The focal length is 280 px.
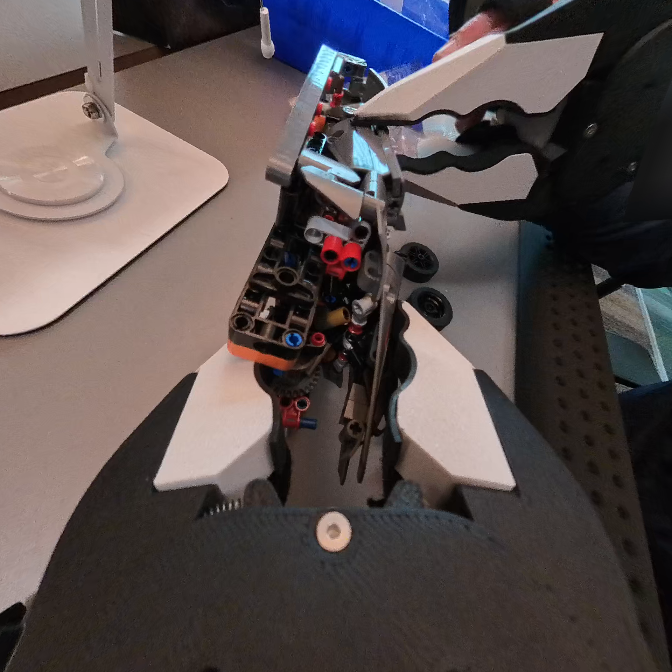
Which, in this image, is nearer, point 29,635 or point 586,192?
point 29,635

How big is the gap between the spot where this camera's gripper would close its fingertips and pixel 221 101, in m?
0.342

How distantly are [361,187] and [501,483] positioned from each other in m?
0.098

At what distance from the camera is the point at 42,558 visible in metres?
0.127

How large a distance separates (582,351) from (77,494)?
1.308 feet

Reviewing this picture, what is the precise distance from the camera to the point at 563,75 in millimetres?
123

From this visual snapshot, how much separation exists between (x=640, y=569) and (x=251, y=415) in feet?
0.931

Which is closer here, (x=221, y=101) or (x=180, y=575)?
(x=180, y=575)

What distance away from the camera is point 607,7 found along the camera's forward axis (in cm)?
10.9

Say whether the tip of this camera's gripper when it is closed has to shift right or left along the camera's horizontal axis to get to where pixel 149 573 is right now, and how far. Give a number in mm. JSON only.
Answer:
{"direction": "left", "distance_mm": 29}

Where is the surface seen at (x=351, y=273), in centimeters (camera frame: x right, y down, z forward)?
(0.6, -2.4, 11.0)

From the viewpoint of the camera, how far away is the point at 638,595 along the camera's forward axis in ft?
0.584

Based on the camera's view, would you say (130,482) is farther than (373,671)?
Yes

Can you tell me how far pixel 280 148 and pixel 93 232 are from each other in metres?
0.193

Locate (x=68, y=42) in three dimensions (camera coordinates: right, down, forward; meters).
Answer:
(-0.284, -0.311, 0.299)

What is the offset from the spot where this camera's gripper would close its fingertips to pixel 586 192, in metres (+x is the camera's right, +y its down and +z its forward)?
(0.144, -0.067, 0.011)

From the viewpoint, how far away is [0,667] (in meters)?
0.104

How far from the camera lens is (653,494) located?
0.850 ft

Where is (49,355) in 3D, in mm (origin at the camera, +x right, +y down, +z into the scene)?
(-166, 11, 164)

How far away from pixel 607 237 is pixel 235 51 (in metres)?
0.532

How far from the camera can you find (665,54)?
118 millimetres

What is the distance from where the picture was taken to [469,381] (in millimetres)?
86

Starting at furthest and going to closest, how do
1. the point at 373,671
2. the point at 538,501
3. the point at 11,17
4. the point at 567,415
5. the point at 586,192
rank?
the point at 11,17
the point at 567,415
the point at 586,192
the point at 538,501
the point at 373,671

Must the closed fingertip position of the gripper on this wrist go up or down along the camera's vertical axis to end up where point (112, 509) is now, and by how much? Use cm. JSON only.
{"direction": "down", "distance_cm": 5.0}

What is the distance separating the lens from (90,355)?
6.68 inches

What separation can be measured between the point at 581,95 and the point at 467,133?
50mm

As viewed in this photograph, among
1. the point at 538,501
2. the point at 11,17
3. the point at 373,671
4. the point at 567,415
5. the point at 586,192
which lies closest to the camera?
the point at 373,671
